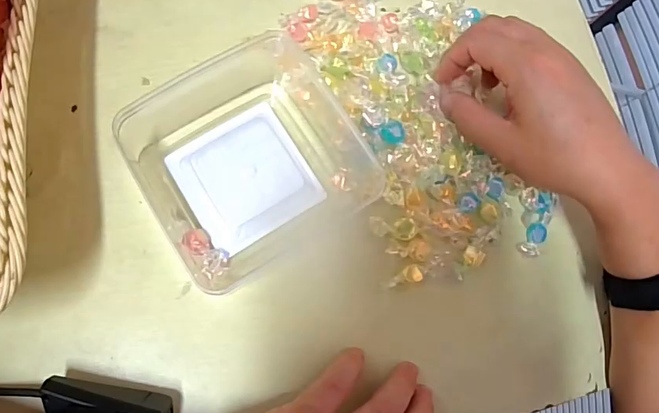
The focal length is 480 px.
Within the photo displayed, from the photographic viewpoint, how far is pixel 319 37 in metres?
0.31

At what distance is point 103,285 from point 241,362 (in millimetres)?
91

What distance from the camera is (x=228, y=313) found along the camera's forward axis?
0.851ft

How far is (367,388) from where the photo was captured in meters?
0.25

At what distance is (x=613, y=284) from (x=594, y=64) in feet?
0.68

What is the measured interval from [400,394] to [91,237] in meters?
0.20

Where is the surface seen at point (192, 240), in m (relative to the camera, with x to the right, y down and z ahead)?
(-0.073, 0.018, 0.248)

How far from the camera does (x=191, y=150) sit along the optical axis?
0.27 metres

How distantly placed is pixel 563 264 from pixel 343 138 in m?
0.18

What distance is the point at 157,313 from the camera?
253mm

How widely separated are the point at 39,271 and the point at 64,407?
8.5 centimetres

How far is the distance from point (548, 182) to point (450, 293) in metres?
0.09

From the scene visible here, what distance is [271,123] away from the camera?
0.916 feet

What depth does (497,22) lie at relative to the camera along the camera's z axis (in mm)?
269

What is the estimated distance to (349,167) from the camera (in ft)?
0.96

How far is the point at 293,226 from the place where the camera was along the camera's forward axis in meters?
0.28

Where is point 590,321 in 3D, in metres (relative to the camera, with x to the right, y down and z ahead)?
(0.190, 0.079, 0.304)

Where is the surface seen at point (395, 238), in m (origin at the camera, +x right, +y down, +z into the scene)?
(0.040, 0.019, 0.285)
